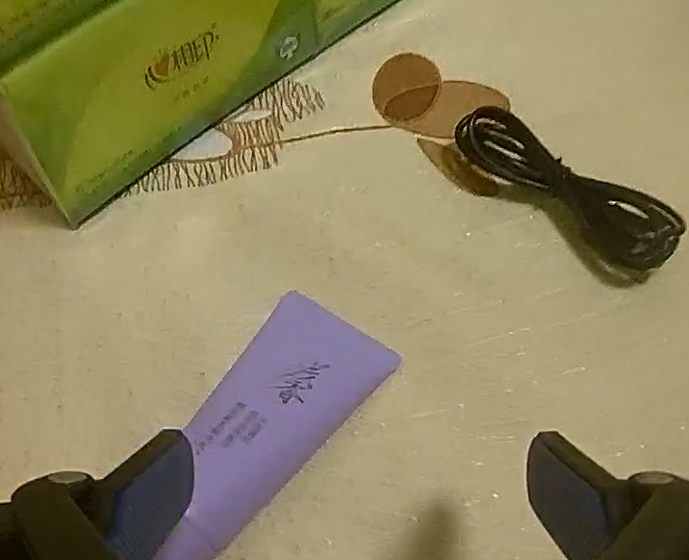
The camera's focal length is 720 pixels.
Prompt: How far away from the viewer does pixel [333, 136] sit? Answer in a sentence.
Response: Pixel [333, 136] sits about 290 mm away.

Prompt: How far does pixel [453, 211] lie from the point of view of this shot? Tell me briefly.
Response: Roughly 268 mm from the viewpoint.

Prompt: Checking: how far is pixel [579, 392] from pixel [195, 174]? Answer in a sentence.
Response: They're about 168 mm apart.

